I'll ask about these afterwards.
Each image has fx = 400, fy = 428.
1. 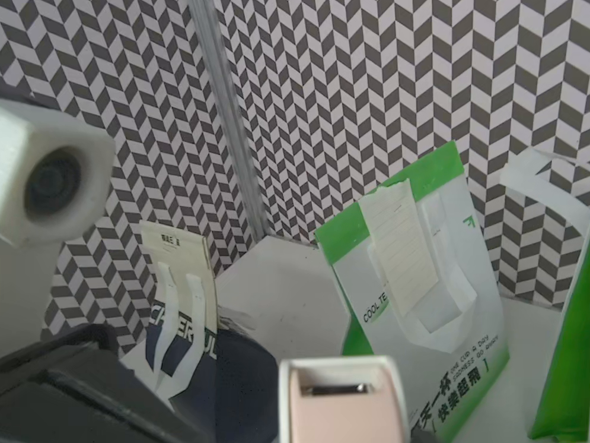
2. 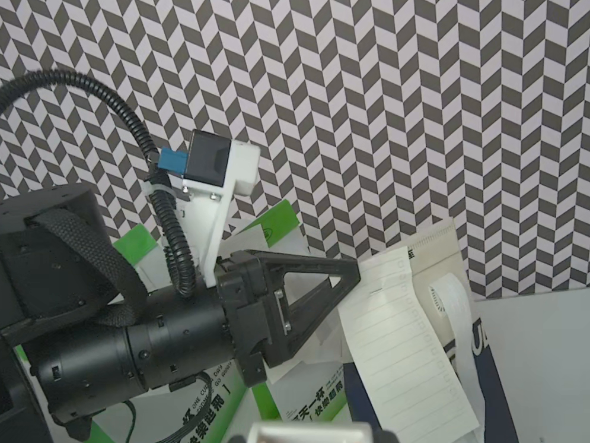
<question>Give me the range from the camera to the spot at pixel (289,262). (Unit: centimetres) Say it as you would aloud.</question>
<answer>Twenty-six centimetres.</answer>
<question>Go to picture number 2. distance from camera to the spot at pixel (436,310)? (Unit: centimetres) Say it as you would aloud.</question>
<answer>Twenty-nine centimetres.</answer>
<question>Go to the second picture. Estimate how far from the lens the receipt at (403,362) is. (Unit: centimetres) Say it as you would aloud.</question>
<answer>Twenty-eight centimetres.</answer>
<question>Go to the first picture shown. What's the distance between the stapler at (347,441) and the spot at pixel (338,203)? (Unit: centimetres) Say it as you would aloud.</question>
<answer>Sixty-five centimetres.</answer>
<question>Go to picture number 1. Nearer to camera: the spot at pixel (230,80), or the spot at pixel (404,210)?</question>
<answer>The spot at pixel (404,210).</answer>
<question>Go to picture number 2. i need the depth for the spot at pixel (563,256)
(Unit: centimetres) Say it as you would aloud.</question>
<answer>Fifty-eight centimetres.</answer>
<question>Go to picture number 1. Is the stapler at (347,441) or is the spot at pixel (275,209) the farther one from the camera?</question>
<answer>The spot at pixel (275,209).</answer>
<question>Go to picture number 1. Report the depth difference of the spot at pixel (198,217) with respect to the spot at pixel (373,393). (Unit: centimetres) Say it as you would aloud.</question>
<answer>Sixty-eight centimetres.</answer>
